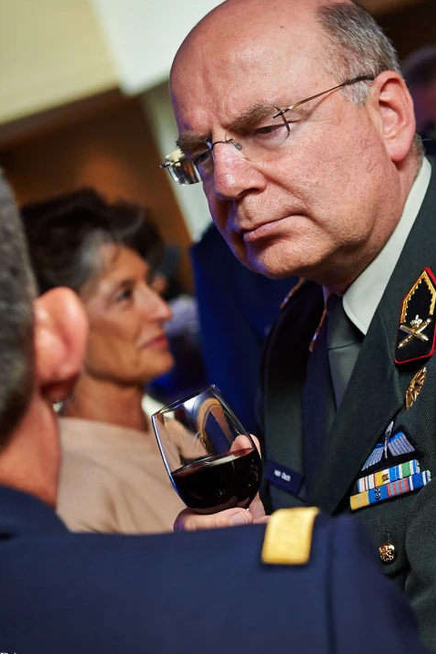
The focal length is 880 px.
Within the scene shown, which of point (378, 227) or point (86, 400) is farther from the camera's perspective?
point (86, 400)

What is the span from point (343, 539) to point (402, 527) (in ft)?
2.15

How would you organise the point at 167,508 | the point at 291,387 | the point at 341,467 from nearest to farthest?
the point at 341,467 < the point at 291,387 < the point at 167,508

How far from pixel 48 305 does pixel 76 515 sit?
1.50 metres

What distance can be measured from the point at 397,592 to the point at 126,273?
250cm

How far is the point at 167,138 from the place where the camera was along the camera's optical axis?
6154mm

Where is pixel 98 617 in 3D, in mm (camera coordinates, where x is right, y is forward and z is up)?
(-110, 810, -267)

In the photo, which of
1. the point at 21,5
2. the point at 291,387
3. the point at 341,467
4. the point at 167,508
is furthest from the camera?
the point at 21,5

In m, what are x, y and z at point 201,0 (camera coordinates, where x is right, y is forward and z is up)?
(-0.10, 5.16, 1.93)

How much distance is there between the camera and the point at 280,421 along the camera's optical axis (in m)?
1.95

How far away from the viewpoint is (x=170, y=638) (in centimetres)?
79

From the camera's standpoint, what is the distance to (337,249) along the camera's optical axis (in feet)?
5.59

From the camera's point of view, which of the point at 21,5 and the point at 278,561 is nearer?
the point at 278,561

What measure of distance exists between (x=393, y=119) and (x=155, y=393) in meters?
3.09

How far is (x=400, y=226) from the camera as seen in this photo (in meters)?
1.74

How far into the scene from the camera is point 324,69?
1700 millimetres

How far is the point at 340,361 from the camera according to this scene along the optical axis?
1792 millimetres

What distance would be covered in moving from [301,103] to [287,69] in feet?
0.23

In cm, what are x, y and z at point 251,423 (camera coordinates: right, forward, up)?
(11, 293, -32)

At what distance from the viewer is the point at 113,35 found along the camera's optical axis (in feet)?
19.0

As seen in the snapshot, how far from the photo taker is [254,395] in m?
2.98

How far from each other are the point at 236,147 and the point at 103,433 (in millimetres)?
1383

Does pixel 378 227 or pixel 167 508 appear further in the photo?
pixel 167 508
